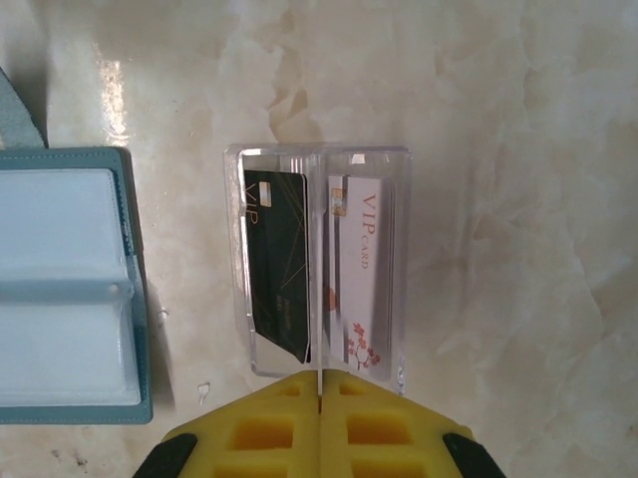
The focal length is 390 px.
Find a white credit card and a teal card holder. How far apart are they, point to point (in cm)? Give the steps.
White credit card: at (357, 279), depth: about 16.5 cm
Teal card holder: at (74, 326), depth: about 20.7 cm
Difference across the image: about 14.9 cm
Depth difference = 20.7 - 16.5 = 4.2 cm
Straight-line distance = sqrt(difference across the image^2 + depth difference^2) = sqrt(14.9^2 + 4.2^2) = 15.5 cm
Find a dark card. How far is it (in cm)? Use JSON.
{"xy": [275, 194], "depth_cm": 17.3}
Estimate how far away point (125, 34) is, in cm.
19.0
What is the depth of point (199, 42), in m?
0.190
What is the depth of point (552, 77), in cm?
19.0
